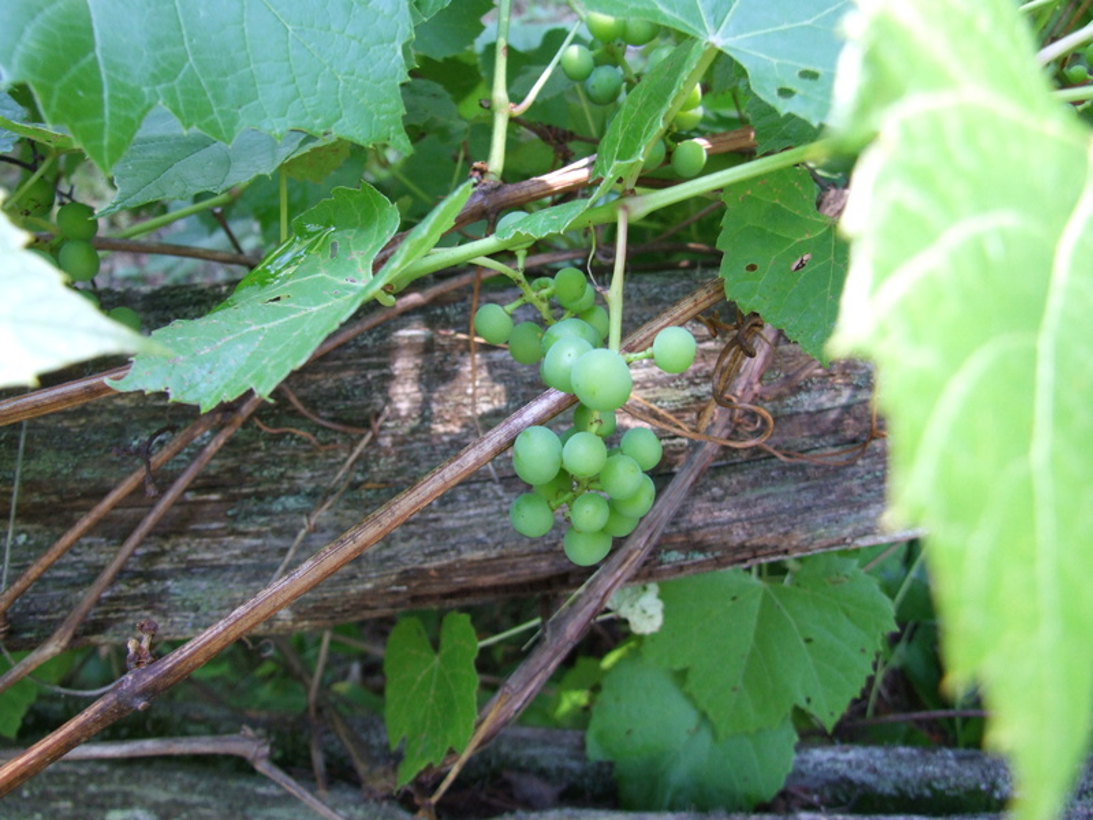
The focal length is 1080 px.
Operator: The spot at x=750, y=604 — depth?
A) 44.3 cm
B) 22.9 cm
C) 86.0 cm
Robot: A
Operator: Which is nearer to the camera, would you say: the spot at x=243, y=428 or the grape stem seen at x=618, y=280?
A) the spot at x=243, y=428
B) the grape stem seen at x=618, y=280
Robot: B
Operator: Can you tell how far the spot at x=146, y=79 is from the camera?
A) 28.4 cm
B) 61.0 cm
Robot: A
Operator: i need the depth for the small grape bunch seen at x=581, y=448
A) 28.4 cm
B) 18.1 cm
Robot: A
